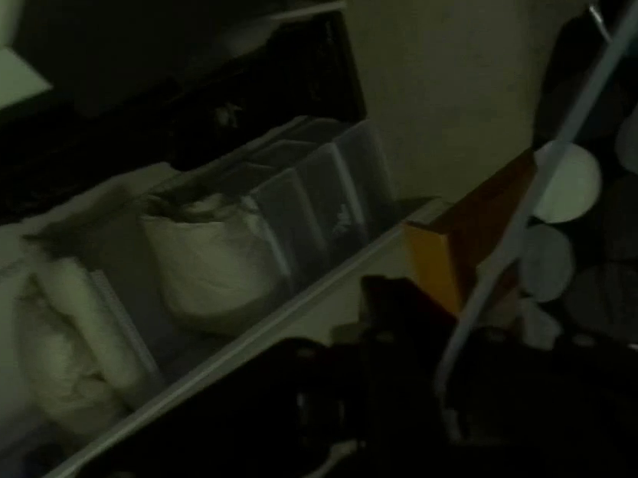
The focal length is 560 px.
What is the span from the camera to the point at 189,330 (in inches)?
81.15

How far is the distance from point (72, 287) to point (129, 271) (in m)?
0.492

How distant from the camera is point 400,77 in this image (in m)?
1.837

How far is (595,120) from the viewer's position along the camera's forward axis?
76.6 cm

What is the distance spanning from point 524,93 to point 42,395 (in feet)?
5.227

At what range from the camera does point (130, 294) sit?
1985 millimetres

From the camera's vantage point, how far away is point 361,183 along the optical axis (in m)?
2.061

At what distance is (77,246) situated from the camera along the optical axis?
6.016 feet

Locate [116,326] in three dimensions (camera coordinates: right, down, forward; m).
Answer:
(-0.573, 0.249, 1.556)

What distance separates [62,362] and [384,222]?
1.211 m

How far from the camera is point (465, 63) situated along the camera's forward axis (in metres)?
1.623

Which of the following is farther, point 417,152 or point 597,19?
point 417,152

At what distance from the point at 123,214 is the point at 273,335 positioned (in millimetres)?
733

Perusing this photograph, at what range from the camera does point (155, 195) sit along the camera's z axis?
6.347 ft

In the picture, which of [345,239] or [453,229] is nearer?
[453,229]

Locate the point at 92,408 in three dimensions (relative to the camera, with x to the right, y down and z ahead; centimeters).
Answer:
(-67.8, 50.6, 163.7)

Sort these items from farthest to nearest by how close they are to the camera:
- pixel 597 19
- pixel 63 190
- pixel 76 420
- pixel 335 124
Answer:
pixel 335 124, pixel 76 420, pixel 63 190, pixel 597 19

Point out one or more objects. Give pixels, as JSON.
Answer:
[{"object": "hanger", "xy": [520, 229]}]
